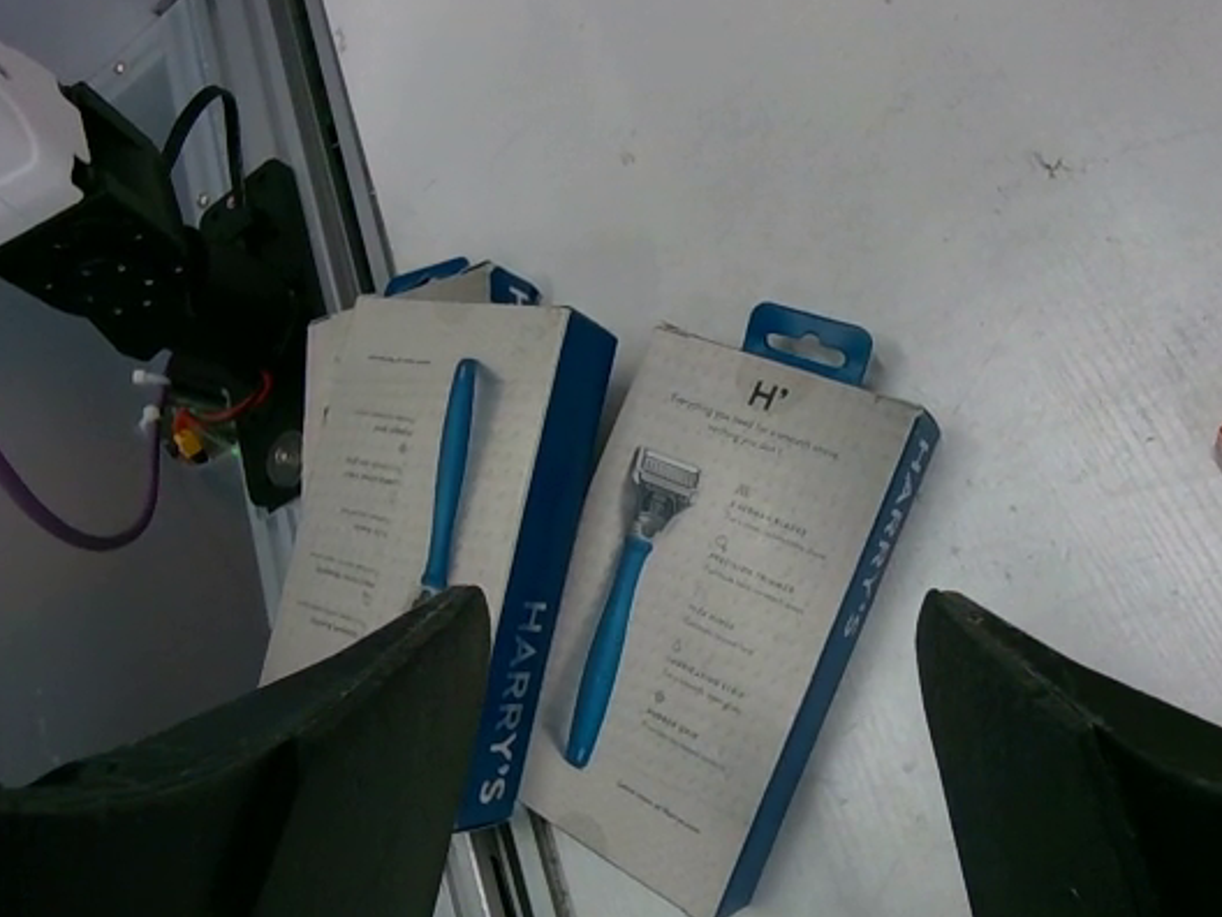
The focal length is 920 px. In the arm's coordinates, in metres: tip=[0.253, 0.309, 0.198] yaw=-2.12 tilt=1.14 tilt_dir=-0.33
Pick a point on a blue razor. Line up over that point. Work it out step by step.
Blue razor: pixel (665, 482)
Spot straight below the gripper: (930, 643)
Offset right in the image ≈ -0.086 m
Offset up in the image ≈ 0.059 m
Image right, in the arm's axes = (cos(yaw), sin(yaw)) = (cos(-2.12), sin(-2.12)) = (-0.522, -0.853)
Image up, in the arm's axes = (-sin(yaw), cos(yaw)) = (0.853, -0.522)
Move = offset right × image right + offset up × image up = -0.086 × (-0.522, -0.853) + 0.059 × (0.853, -0.522) = (0.095, 0.043) m
New position = tip + move = (0.253, 0.309) + (0.095, 0.043) = (0.348, 0.352) m
Length of the move = √(0.095² + 0.043²) = 0.104 m
Lined up to begin with (within 0.02 m)? 0.104 ≥ 0.02, so no
